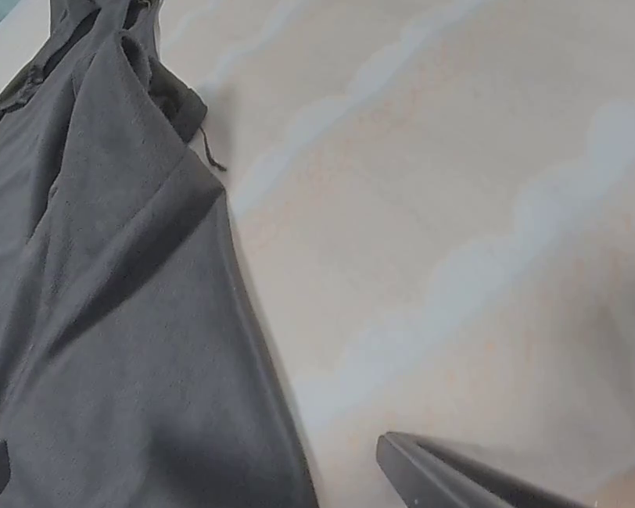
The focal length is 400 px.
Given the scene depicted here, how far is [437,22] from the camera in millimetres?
143

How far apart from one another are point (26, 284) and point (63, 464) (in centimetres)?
8.6

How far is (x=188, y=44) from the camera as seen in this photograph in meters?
0.21

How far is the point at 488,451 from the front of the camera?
91mm

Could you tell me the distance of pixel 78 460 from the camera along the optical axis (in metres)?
0.11

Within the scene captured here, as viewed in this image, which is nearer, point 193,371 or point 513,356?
point 513,356

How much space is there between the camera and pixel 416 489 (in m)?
0.08

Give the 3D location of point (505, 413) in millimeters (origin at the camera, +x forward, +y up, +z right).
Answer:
(92, -36, 45)

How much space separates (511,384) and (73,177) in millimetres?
159

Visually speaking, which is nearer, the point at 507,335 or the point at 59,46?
the point at 507,335

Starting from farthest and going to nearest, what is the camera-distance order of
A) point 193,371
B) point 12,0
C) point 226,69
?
point 12,0, point 226,69, point 193,371

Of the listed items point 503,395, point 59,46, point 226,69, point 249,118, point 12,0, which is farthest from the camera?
point 12,0

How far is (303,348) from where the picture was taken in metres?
0.11

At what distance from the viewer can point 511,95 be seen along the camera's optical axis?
0.12 meters

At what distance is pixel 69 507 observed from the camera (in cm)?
10.6

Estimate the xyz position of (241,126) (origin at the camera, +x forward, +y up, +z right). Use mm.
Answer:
(163, 53, -30)

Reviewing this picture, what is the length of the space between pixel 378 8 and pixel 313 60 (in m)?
0.04

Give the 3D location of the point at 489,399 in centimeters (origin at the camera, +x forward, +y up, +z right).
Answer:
(9.4, -3.3, 4.1)

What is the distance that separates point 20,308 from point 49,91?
244mm

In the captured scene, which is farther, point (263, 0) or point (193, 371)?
point (263, 0)

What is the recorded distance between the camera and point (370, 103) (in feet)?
0.46

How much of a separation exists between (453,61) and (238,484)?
14.6cm

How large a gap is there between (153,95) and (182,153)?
5.2 cm
